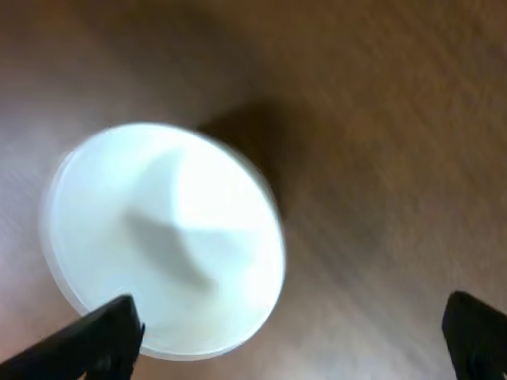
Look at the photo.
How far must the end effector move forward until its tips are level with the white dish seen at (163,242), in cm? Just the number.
10.5
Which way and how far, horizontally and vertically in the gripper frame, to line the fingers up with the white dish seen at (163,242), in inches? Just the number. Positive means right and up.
[-3.2, -2.0]
